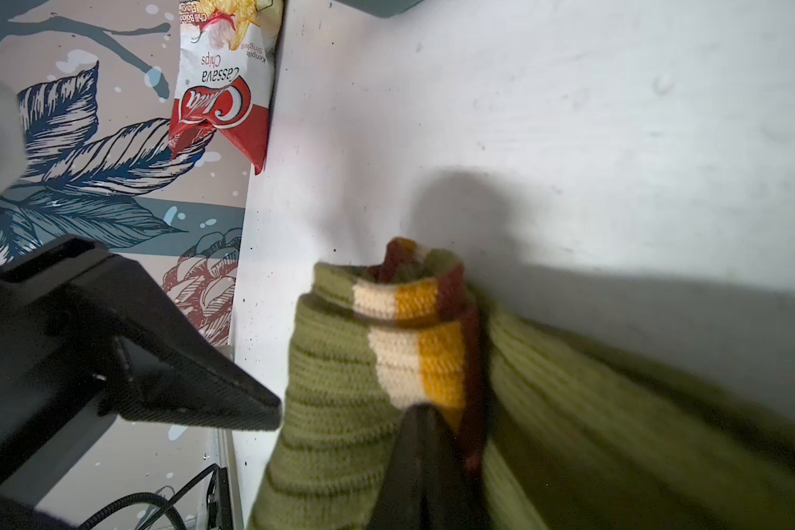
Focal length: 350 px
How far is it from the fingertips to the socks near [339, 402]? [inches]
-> 0.9 inches
